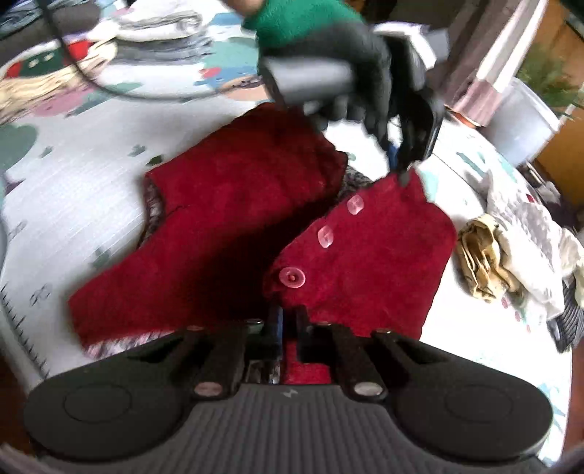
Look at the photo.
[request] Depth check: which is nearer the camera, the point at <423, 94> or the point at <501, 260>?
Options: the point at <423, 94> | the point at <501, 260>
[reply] the point at <423, 94>
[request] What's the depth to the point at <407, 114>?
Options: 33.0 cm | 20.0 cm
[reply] 20.0 cm
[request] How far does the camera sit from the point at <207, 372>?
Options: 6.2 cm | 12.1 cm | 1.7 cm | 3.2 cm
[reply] 6.2 cm
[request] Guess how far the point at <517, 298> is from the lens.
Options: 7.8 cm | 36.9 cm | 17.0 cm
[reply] 36.9 cm
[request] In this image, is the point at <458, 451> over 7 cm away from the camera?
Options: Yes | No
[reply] No
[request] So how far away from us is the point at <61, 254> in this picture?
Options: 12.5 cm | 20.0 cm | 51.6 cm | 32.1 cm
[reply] 20.0 cm
